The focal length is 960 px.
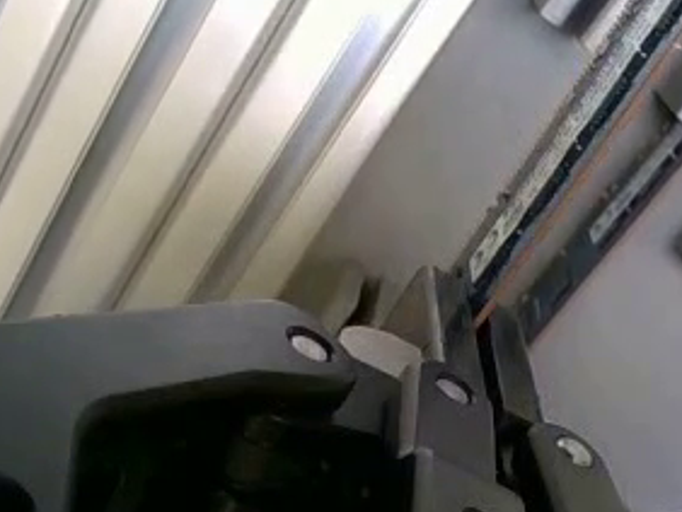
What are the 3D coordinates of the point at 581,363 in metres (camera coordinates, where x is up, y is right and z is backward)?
(-0.028, 0.064, -0.247)

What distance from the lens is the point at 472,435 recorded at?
0.372 ft

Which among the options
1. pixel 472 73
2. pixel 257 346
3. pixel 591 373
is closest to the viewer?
pixel 257 346

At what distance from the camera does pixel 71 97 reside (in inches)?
9.51

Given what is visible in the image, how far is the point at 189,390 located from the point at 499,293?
76 millimetres

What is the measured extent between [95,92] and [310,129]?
0.05 metres

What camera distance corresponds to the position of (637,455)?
0.838ft

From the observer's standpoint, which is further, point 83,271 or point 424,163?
point 83,271

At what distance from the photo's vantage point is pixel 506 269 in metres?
0.15

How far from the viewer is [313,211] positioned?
0.24 m

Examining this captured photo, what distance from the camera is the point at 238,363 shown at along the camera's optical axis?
0.10 m

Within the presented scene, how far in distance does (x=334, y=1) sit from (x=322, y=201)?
1.88 inches

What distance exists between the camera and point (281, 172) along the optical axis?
24.3 cm

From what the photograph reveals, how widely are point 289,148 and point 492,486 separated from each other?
0.500 feet

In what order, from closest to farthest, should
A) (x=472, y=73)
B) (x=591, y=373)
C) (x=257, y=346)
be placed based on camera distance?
(x=257, y=346) < (x=472, y=73) < (x=591, y=373)

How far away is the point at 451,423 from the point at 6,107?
0.17 m

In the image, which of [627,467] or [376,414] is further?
[627,467]

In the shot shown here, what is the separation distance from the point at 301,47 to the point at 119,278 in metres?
0.08

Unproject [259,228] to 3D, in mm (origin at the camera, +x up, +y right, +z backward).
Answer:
(7, -20, -249)

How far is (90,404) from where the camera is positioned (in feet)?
0.27

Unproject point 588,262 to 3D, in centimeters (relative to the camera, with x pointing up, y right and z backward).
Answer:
(-0.1, 5.7, -21.9)

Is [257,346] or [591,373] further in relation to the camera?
[591,373]

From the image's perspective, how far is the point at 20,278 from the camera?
0.858 feet
